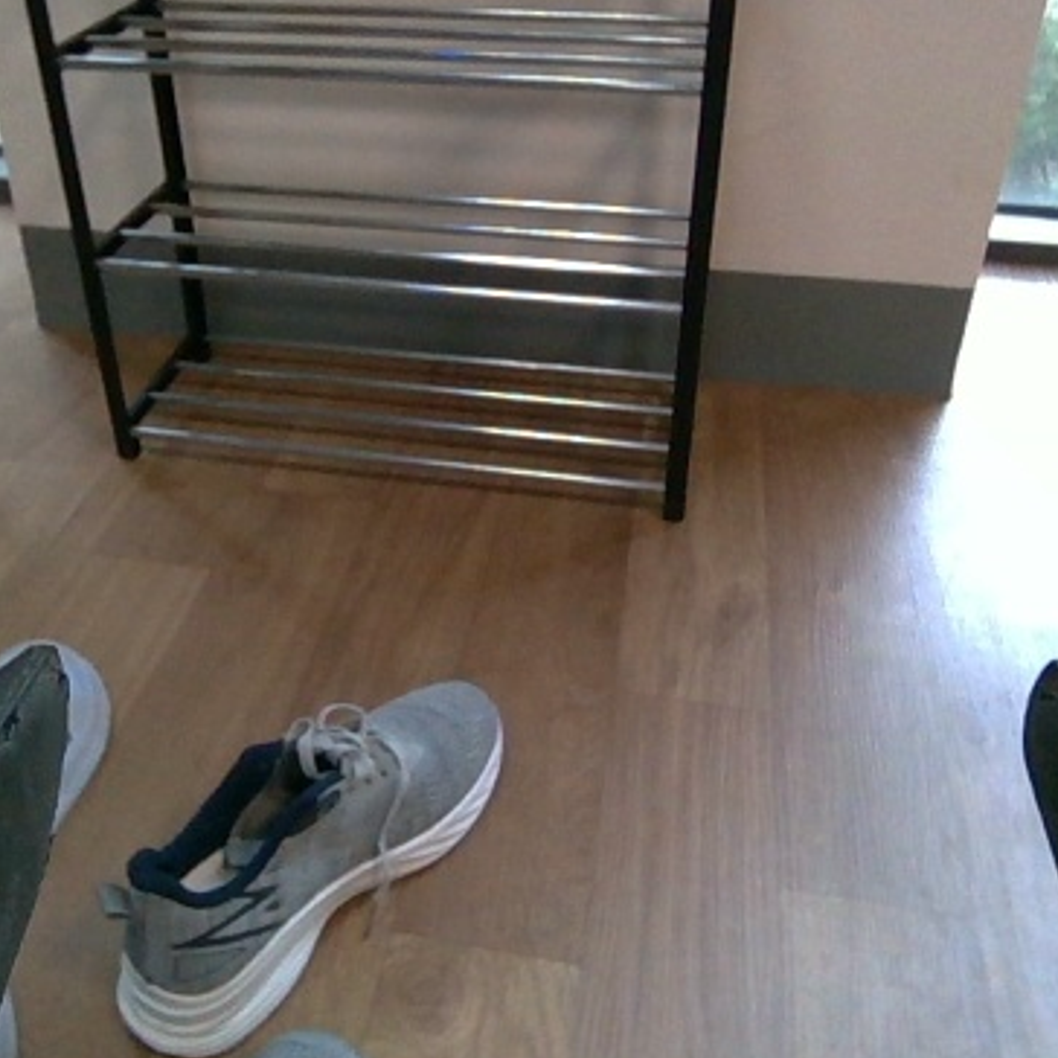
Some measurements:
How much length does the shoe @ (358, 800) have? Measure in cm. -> 26.3
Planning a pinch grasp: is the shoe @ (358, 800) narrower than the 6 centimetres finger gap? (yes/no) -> no
